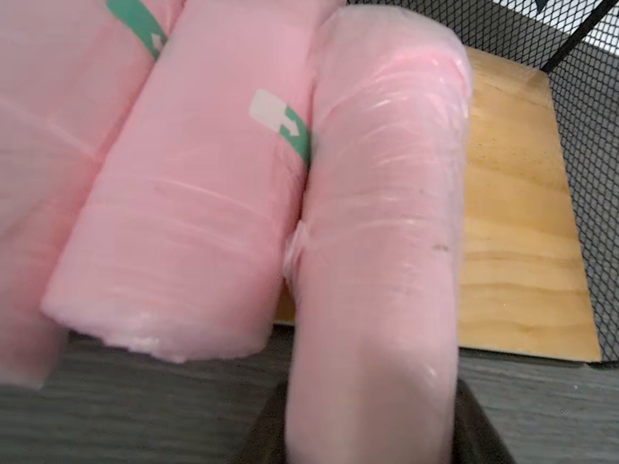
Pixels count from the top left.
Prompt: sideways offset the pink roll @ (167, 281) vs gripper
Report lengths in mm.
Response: left by 41

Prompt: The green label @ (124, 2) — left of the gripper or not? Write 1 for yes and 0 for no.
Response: 1

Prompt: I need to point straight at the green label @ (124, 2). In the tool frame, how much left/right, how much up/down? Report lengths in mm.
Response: left by 68 and up by 89

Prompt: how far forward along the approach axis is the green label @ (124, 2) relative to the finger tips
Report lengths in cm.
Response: 5.2

